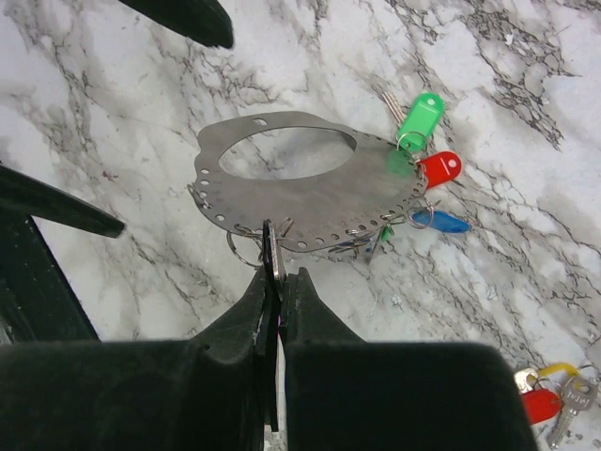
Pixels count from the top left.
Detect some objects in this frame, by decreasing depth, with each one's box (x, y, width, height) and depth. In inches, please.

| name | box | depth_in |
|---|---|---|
| silver key | [382, 91, 23, 37] | 11.1 |
| green key tag | [378, 226, 15, 16] | 10.7 |
| green key tag | [397, 93, 47, 60] | 10.6 |
| red key tag | [418, 151, 44, 38] | 10.4 |
| blue key tag | [411, 210, 59, 23] | 10.4 |
| silver key | [547, 376, 51, 73] | 9.9 |
| red key tag | [521, 388, 41, 37] | 9.9 |
| metal key ring | [234, 224, 28, 16] | 6.3 |

